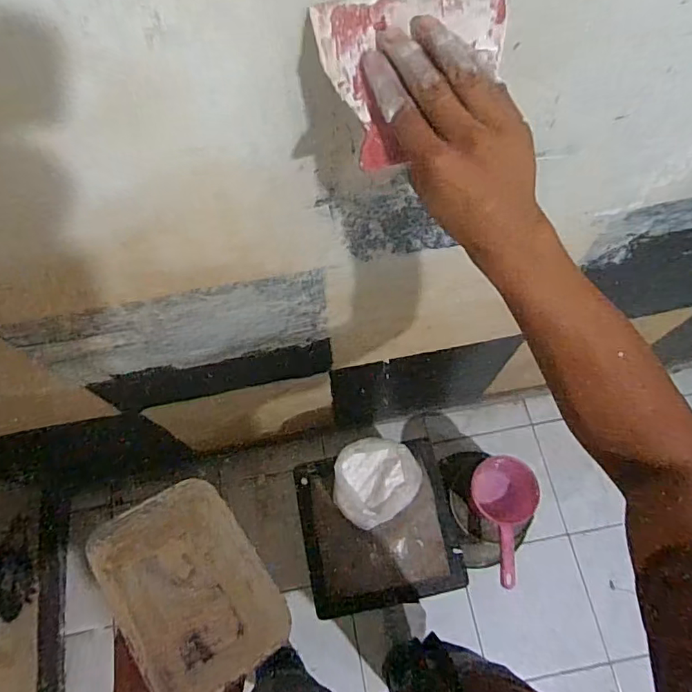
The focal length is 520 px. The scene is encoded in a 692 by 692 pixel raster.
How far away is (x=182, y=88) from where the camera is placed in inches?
14.70

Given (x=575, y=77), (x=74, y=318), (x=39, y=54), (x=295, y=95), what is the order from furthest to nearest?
(x=74, y=318)
(x=575, y=77)
(x=295, y=95)
(x=39, y=54)

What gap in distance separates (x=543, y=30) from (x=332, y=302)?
16.85 inches

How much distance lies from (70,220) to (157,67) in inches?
7.12

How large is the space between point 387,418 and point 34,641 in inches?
38.10

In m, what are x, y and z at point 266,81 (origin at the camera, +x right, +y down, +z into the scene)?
(-0.059, -0.194, 0.382)

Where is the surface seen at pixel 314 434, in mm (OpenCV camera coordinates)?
(-83, 235, 1380)

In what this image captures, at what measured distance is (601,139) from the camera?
517 millimetres

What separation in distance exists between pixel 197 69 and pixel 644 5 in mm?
339

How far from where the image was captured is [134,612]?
0.447 m

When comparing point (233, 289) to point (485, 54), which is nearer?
point (485, 54)

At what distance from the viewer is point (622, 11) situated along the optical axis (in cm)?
39.8

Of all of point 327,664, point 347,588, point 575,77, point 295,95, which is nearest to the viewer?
point 295,95

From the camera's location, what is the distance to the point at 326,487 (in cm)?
102.7

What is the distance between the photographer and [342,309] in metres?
0.777

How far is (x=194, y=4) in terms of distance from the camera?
1.060ft

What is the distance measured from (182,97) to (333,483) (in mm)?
784

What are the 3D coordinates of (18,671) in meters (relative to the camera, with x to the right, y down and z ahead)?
(-0.683, 0.680, 1.087)

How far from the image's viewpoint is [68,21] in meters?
0.316

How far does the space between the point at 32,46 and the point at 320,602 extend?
3.164ft

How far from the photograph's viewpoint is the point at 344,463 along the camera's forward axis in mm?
992

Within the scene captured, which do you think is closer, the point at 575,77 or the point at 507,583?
the point at 575,77

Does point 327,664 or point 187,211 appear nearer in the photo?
point 187,211
